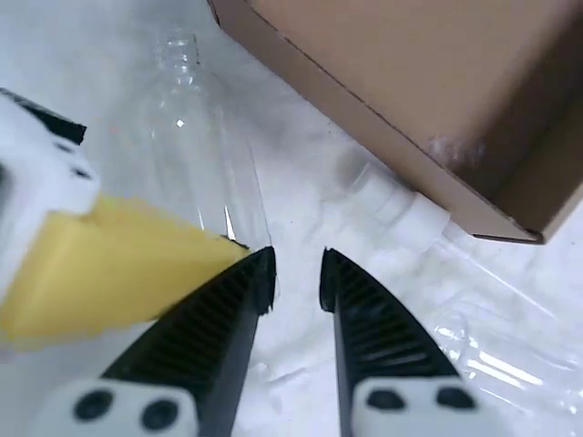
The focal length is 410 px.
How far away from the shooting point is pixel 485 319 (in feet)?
0.678

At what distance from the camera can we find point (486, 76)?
209 mm

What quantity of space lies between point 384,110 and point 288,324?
4.45 inches

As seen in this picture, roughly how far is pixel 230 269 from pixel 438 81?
0.484 ft

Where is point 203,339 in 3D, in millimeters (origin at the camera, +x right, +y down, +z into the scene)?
(-22, 28, 96)

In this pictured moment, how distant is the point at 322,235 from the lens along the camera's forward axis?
19.3 cm

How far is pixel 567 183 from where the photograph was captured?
171 millimetres

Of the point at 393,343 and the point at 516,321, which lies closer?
the point at 393,343

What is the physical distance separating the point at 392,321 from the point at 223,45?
15.1 centimetres

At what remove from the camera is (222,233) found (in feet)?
0.630

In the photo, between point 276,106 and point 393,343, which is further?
point 276,106

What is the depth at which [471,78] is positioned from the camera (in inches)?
8.20

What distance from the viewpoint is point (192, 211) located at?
191 millimetres

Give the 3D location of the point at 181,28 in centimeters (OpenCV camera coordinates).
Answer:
(-5.5, -8.8, 19.1)

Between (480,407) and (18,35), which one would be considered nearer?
(480,407)

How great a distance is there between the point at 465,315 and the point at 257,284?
12.7cm

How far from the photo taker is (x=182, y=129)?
0.622 ft

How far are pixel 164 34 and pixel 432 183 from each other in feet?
0.456

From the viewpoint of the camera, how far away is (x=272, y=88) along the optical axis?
193mm

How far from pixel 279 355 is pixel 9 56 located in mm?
184

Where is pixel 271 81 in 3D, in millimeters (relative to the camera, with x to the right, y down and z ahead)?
(-13, -65, 193)
